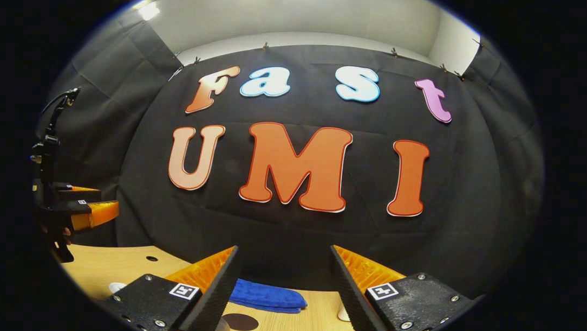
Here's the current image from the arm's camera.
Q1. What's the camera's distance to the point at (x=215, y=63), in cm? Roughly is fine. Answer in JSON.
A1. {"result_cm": 88}

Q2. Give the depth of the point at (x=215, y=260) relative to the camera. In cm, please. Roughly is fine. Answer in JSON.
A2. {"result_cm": 11}

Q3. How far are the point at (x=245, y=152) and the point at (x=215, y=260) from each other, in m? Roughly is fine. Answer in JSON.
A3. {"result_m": 0.53}

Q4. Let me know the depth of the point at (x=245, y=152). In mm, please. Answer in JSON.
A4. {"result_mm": 605}

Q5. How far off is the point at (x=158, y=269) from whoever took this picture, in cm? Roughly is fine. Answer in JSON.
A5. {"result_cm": 37}

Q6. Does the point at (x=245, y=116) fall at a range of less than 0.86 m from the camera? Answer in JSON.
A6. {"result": true}

